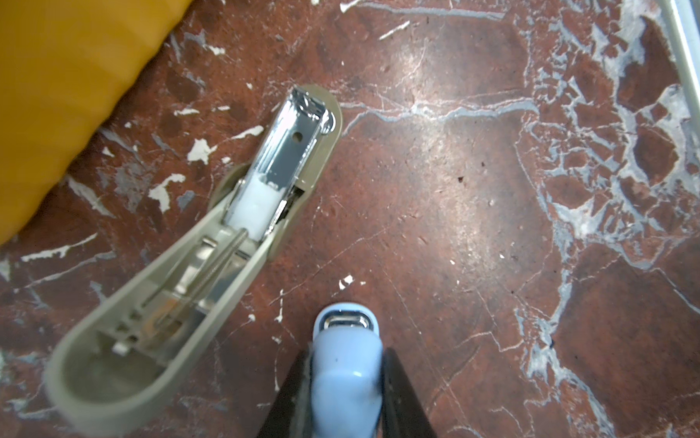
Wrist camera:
Say the depth of the blue stapler @ (x=347, y=390). Tell me briefly.
The camera is 3.0 in from the blue stapler @ (x=347, y=390).
distance from camera to the point at (x=344, y=349)? Tell me briefly.
I'd estimate 3.3 in.
The blue stapler @ (x=347, y=390) and the point at (x=84, y=288): distance? Tell me briefly.
Close to 4.7 in.
How far away from the viewer does the point at (x=464, y=72) sit? Tell me briefly.
Close to 4.6 in.
At what distance from the camera does the point at (x=84, y=288) appear? Tell me briefly.
The depth is 4.4 in.
Work out how far the point at (x=472, y=356) is from the camera's viewpoint. Tell me briefly.
The depth is 4.9 in.
What's the camera depth reading for the point at (x=271, y=322)? Tell me briefly.
Somewhere near 4.6 in.
